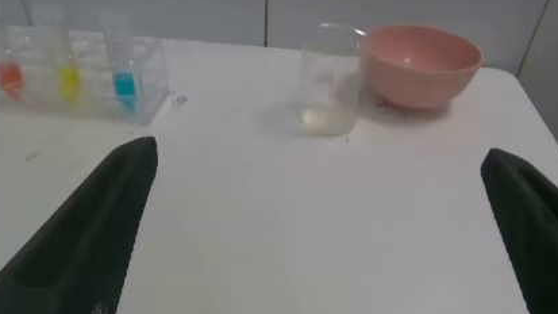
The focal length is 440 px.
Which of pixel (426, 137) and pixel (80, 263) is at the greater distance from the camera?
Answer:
The more distant is pixel (426, 137).
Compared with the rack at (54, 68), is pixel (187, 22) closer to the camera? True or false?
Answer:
false
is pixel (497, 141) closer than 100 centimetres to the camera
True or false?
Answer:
true
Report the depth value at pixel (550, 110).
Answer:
Roughly 72.4 centimetres from the viewpoint.
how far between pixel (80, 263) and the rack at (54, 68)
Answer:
Roughly 48.8 centimetres.
